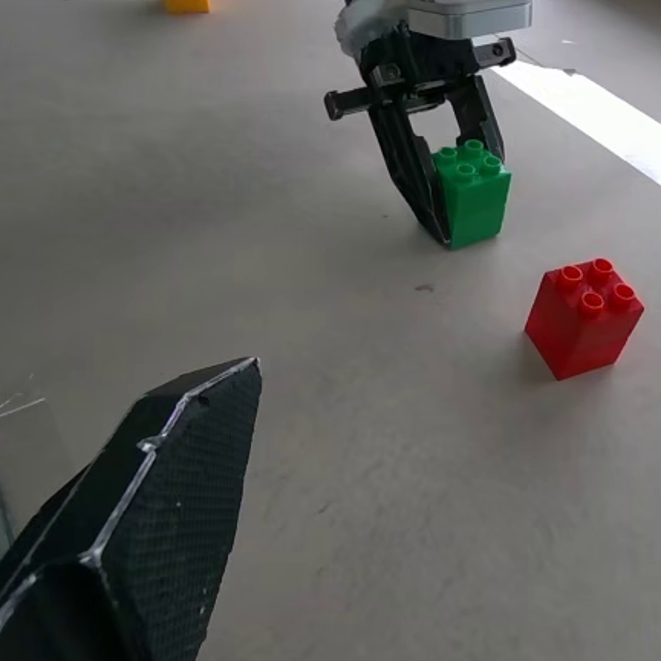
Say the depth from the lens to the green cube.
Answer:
About 10.9 inches
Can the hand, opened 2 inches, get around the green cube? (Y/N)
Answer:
Y
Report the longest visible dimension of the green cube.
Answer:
About 1.9 inches
